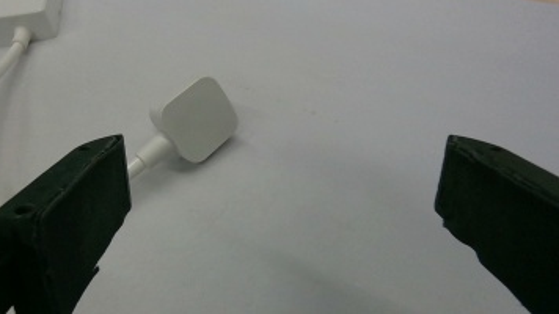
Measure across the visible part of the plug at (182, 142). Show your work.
Physical size ~ 3.3 cm
Opposite edges: (160, 108), (195, 162)
Size in pixels = sqrt((195 - 160)**2 + (162 - 108)**2) = 64 px
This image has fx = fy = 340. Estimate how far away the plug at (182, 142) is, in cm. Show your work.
Depth = focal length * physical size / size in pixels = 340 * 3.3 / 64 = 17.5 cm
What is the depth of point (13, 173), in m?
0.176
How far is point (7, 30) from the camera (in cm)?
26.0
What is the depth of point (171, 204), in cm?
16.2
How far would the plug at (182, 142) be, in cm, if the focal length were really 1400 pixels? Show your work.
Depth = focal length * physical size / size in pixels = 1400 * 3.3 / 64 = 72.2 cm
